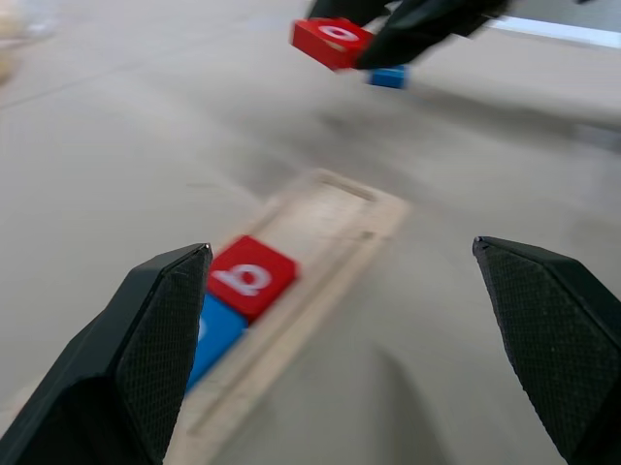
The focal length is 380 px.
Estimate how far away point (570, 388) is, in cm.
6.6
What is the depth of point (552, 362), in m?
0.070
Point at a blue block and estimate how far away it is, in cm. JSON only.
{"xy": [393, 77], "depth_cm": 31.1}
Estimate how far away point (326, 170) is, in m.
0.224
